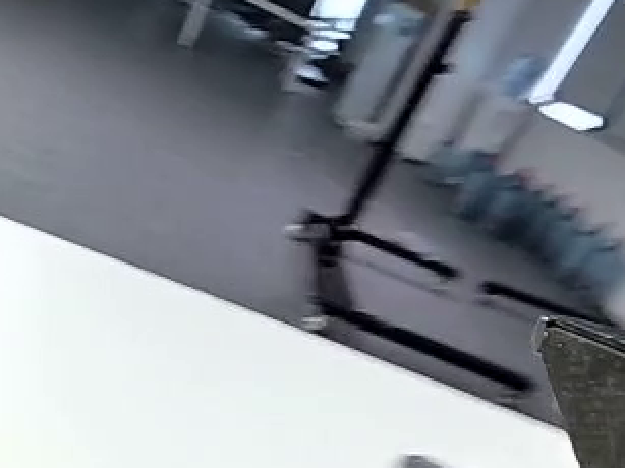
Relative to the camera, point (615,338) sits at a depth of 8.8 cm.
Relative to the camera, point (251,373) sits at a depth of 39.5 cm.
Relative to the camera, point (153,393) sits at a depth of 33.2 cm.
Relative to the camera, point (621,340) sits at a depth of 8.7 cm.
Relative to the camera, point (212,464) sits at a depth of 30.8 cm.
